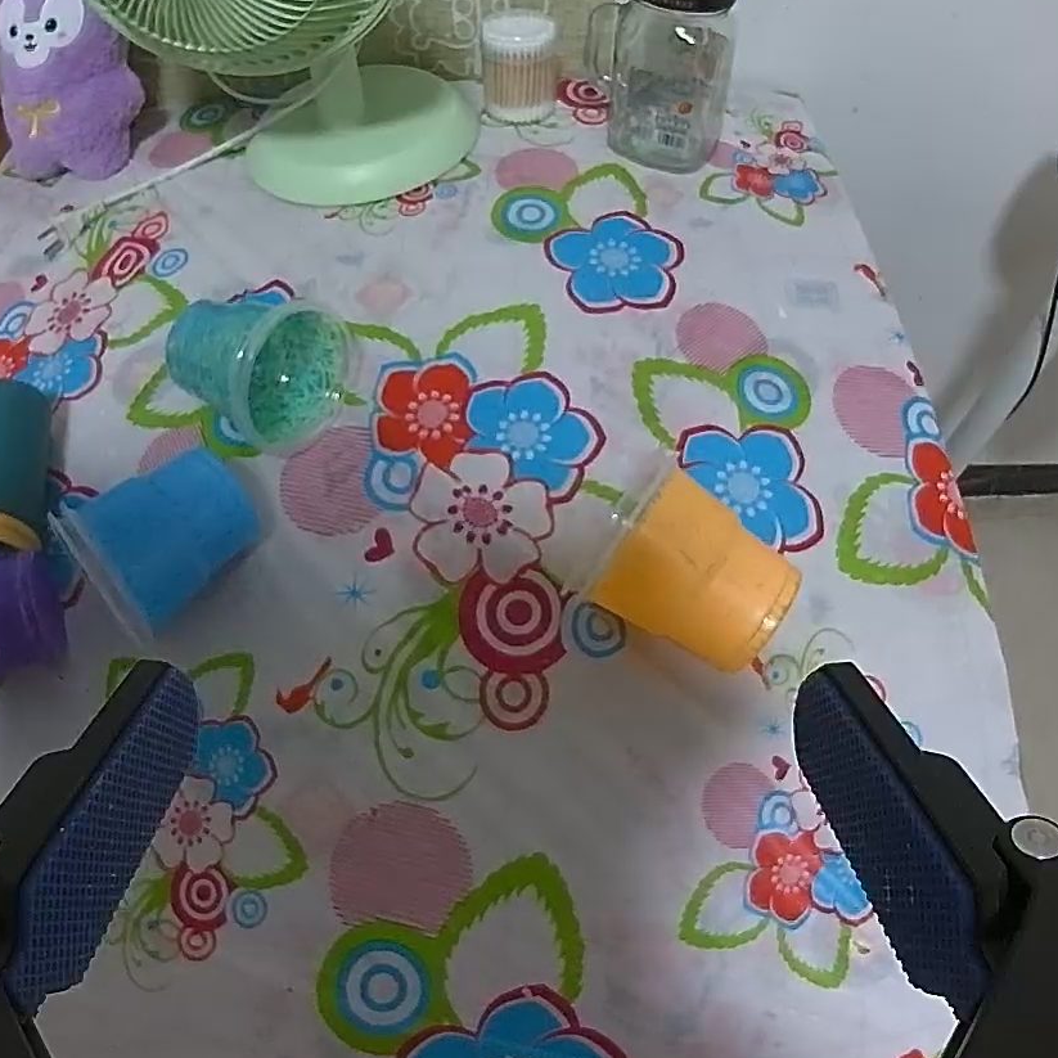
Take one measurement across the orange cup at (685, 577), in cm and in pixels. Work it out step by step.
Real size ≈ 5.9 cm
Edges: (653, 633), (727, 507)
Size in the image = √((727 − 653)² + (633 − 507)²) = 146 px
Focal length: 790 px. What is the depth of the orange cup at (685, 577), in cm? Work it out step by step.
Distance from the camera = focal length × real size / size in the image = 790 × 5.9 / 146 = 31.9 cm
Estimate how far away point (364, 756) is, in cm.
31.5
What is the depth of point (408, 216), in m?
0.51
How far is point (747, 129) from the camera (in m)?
0.56
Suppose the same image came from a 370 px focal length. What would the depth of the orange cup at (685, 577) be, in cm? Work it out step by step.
Distance from the camera = focal length × real size / size in the image = 370 × 5.9 / 146 = 15.0 cm
